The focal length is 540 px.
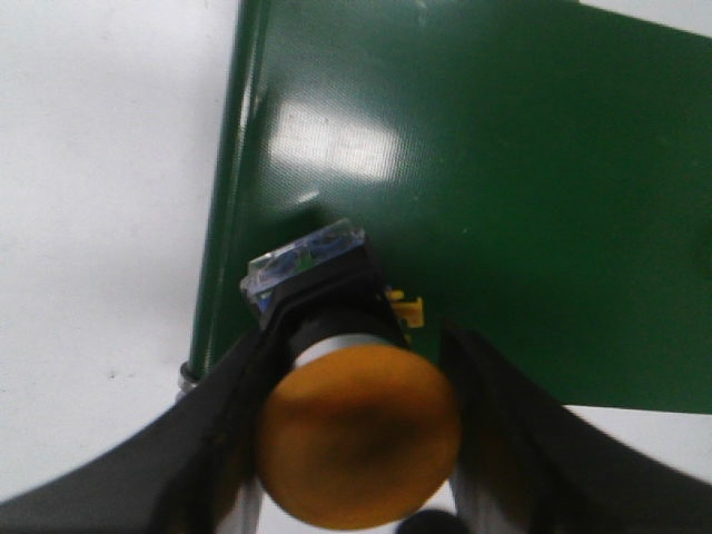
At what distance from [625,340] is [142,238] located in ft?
0.677

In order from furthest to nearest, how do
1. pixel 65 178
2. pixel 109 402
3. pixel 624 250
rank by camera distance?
1. pixel 109 402
2. pixel 65 178
3. pixel 624 250

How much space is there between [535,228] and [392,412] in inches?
4.91

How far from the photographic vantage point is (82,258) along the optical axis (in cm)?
23.8

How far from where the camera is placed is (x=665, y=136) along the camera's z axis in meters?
0.202

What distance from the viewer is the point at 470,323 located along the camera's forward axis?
0.204 meters

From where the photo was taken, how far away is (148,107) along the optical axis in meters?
0.230

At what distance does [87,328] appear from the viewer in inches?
9.67

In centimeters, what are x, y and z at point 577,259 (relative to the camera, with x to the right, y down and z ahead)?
(8.3, 0.7, 20.7)

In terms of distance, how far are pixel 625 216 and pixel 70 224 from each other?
0.225m

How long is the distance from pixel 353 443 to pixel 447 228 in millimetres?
111

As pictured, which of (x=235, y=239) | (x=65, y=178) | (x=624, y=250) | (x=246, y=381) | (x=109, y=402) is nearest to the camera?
(x=246, y=381)

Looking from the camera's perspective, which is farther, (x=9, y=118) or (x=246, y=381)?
(x=9, y=118)

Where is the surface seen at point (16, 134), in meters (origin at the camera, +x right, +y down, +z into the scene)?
(-0.138, -0.044, 0.223)

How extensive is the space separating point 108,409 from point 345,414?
20.2 centimetres

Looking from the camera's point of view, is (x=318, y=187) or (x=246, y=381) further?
(x=318, y=187)

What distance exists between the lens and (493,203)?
7.70 inches

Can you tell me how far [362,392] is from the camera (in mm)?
97

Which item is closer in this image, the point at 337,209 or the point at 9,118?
the point at 337,209

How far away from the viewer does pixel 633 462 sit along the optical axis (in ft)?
0.233

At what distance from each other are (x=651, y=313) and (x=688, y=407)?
0.050m

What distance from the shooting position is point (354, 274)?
13.5 centimetres

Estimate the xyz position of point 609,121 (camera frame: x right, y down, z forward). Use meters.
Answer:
(0.090, -0.043, 0.197)
